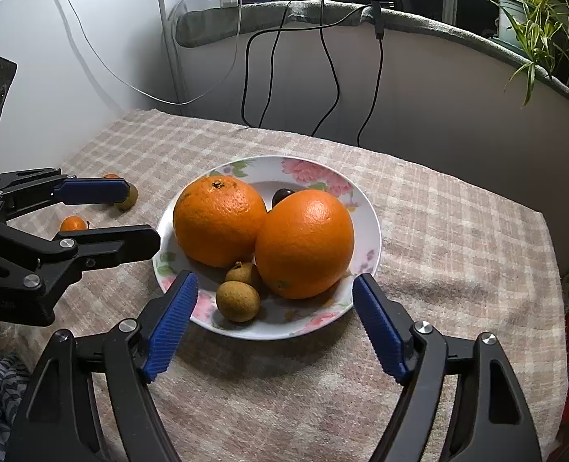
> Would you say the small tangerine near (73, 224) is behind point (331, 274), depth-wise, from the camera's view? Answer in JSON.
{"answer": true}
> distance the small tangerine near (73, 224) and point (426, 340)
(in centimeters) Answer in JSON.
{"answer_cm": 30.4}
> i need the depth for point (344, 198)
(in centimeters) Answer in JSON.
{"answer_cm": 21.7}
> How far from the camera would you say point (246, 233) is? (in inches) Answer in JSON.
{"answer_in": 6.6}
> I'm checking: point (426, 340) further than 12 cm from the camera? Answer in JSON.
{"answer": false}
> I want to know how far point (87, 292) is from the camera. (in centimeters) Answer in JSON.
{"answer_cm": 17.9}
